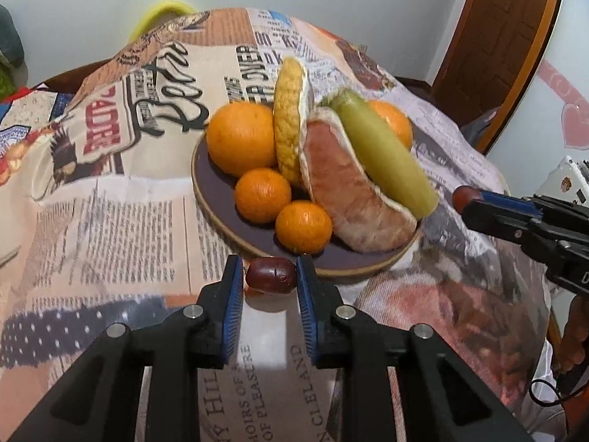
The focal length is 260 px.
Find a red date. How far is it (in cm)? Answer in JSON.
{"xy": [271, 274], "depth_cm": 11.7}
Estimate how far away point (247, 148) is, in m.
0.171
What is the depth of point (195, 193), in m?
0.186
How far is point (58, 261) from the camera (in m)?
0.124
